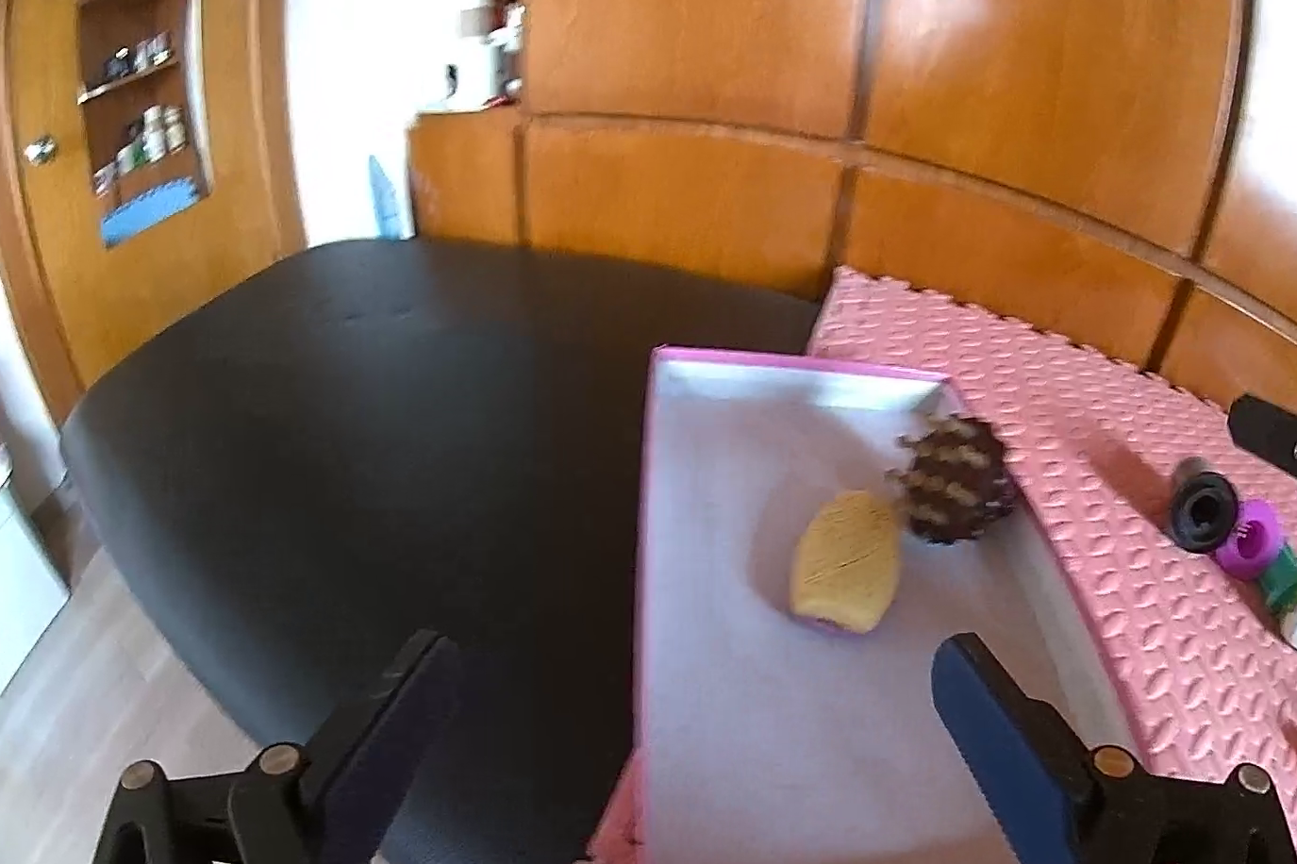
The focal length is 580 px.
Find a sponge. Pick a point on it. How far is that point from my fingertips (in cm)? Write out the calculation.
Where the fingertips would meet: at (694, 616), depth ~ 13.1 cm
Sponge: at (844, 562), depth ~ 22.0 cm
Ahead = object depth - fingertip depth = 22.0 - 13.1 = 8.9 cm
Right of the fingertips ~ 5.9 cm
Down from the fingertips ~ 0.3 cm
Total distance = sqrt(ahead**2 + right**2 + down**2) = sqrt(8.9**2 + 5.9**2 + 0.3**2) = 10.7 cm
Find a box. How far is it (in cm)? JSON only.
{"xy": [647, 562], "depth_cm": 21.7}
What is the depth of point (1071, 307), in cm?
49.0
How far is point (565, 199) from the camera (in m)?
0.624
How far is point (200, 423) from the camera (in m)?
0.362
